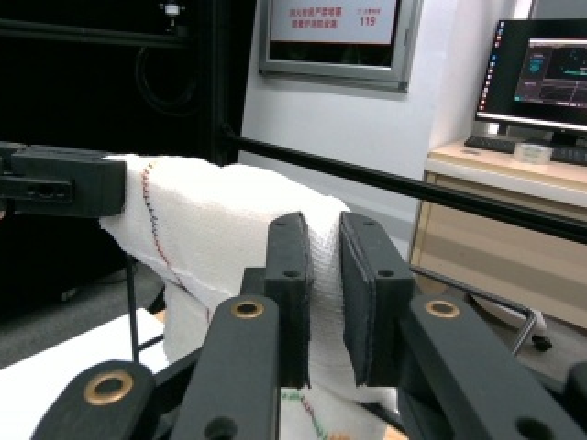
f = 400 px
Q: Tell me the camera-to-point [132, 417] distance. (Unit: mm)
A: Around 48 millimeters.
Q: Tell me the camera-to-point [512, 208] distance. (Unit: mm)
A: Around 887 millimeters.
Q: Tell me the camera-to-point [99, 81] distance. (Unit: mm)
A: Around 1254 millimeters.
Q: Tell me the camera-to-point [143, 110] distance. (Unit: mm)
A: Around 1395 millimeters.
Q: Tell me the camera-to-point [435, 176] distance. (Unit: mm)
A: Around 1301 millimeters.
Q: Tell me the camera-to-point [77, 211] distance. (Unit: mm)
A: Around 161 millimeters.
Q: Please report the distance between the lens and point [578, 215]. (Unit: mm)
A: Around 1067 millimeters.
